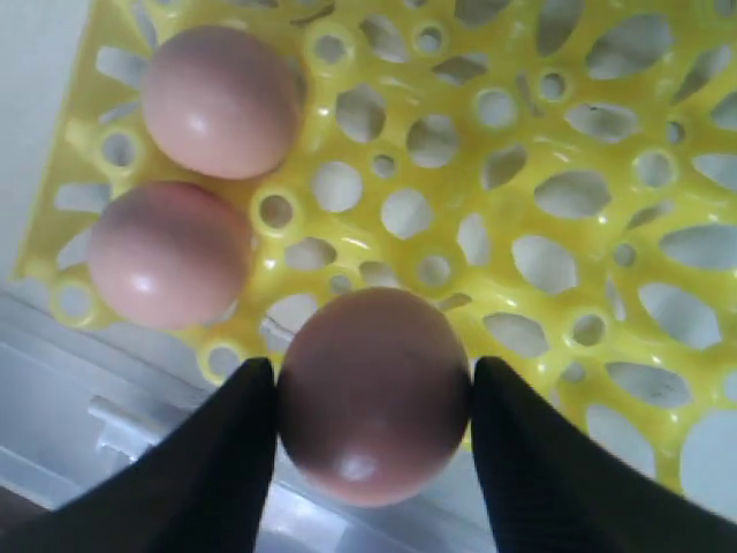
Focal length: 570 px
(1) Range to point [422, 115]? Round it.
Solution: 0.17 m
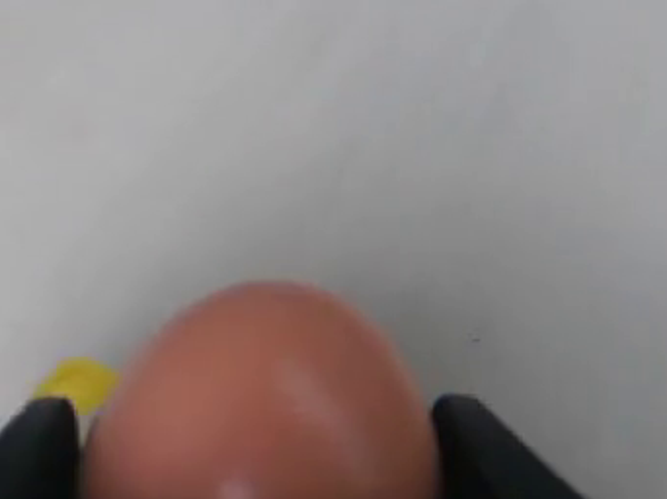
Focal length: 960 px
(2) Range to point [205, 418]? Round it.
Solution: 0.10 m
